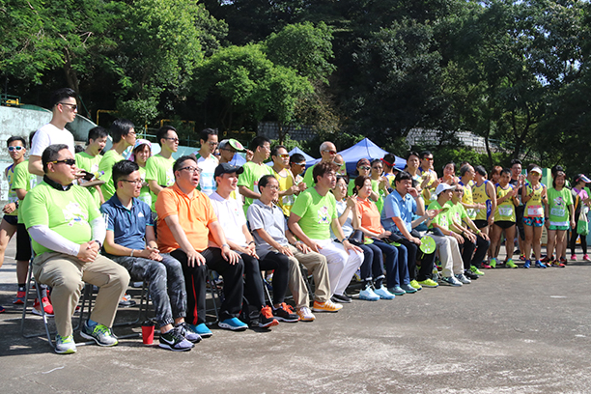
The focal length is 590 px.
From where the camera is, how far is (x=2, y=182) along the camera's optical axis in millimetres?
17083

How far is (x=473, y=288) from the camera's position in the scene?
7914 millimetres

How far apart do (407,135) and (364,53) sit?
579 centimetres

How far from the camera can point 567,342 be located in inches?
192

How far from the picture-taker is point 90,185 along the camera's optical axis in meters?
5.34

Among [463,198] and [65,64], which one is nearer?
[463,198]

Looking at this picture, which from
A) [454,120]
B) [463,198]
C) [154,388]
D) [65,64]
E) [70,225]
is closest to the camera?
[154,388]

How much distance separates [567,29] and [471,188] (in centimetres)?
2341

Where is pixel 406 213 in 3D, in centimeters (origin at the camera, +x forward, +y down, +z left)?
(799, 23, -151)

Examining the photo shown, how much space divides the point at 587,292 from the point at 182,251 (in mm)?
5408

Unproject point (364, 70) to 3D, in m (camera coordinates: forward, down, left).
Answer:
(37.29, -8.10, -4.41)

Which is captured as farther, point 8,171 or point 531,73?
point 531,73

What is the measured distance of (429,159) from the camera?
961cm

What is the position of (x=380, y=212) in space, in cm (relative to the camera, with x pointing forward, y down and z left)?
(845, 23, -123)

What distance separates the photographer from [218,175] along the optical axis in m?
5.87

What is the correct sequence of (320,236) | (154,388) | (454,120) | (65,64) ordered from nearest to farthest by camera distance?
1. (154,388)
2. (320,236)
3. (65,64)
4. (454,120)

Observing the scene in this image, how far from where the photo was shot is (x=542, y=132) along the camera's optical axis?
2752 cm

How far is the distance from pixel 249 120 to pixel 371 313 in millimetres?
31629

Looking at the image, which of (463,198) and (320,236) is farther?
(463,198)

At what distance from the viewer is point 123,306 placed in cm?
633

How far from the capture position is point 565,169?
88.7 feet

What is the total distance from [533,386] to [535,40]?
3020 cm

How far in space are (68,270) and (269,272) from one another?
114 inches
